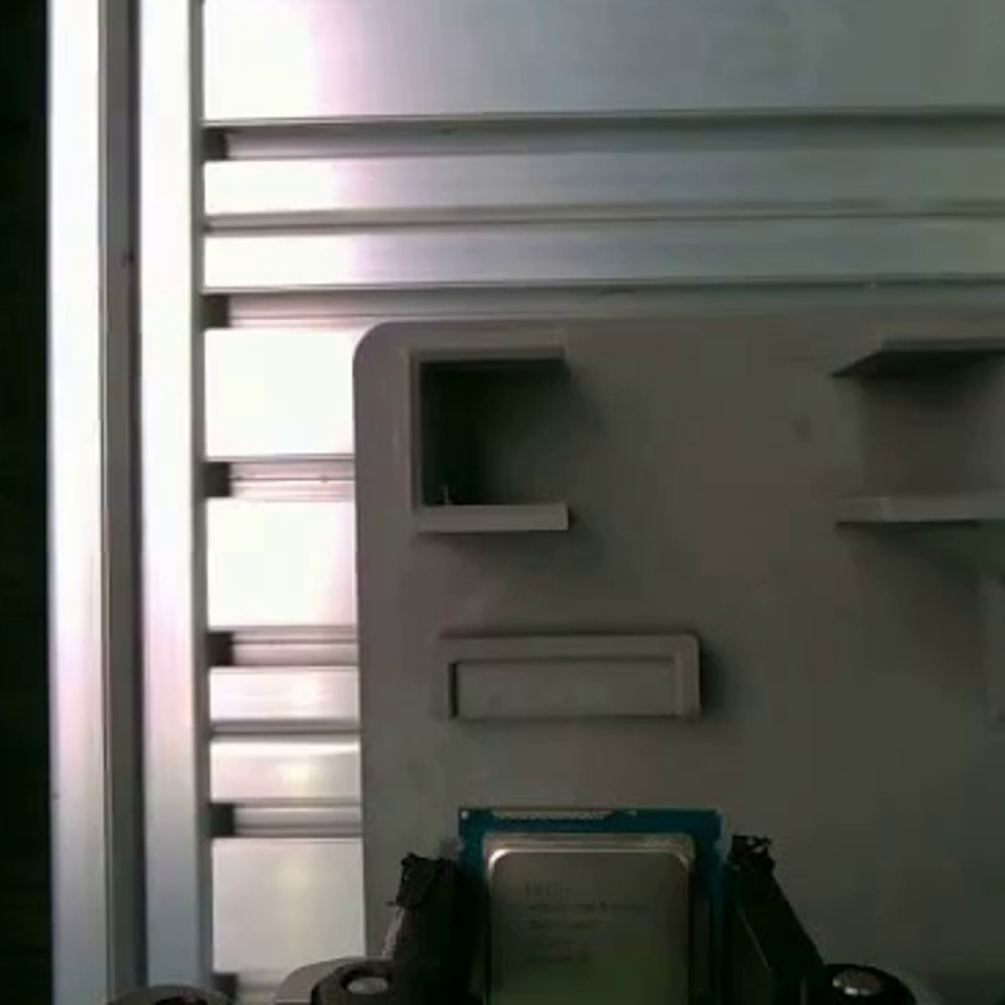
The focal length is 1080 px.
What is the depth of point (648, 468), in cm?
24.6
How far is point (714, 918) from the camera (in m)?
0.149
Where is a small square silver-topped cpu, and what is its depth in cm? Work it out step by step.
Position in the image: (591, 908)
Opposite edges: (490, 949), (689, 949)
Size in pixels = 689 − 490 = 199 px
True size ≈ 2.8 cm
Distance = focal length × true size / size in pixels = 1080 × 2.8 / 199 = 15.2 cm
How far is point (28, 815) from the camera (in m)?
1.091
